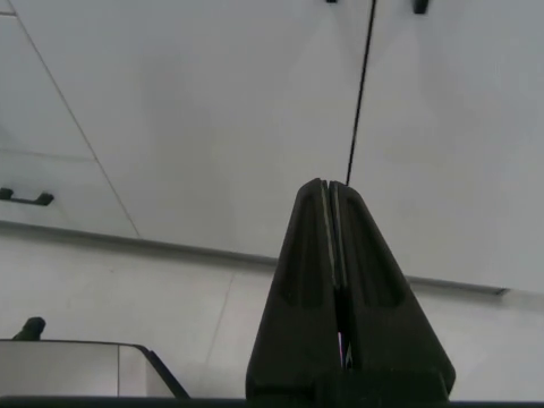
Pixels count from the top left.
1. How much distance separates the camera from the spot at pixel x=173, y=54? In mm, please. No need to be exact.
roughly 406 millimeters
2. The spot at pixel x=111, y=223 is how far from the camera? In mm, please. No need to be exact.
roughly 721 millimeters
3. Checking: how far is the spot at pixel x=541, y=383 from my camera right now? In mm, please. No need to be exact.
roughly 628 millimeters
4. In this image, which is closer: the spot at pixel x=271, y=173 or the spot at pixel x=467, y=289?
the spot at pixel x=271, y=173
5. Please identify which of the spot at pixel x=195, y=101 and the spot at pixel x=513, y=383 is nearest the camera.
the spot at pixel x=195, y=101
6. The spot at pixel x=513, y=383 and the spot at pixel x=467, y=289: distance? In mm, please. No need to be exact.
roughly 187 millimeters
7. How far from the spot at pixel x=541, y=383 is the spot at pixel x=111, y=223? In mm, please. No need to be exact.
roughly 845 millimeters
